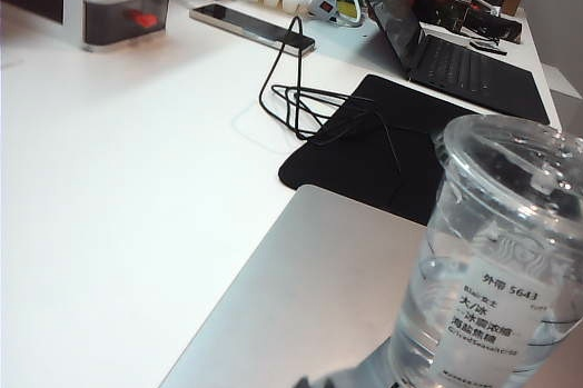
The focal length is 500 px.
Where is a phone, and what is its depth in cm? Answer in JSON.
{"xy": [216, 15], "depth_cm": 69.4}
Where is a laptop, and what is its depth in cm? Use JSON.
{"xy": [441, 65], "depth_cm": 81.9}
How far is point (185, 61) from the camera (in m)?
0.554
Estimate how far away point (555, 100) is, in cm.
168.0
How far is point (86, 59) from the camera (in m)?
0.487
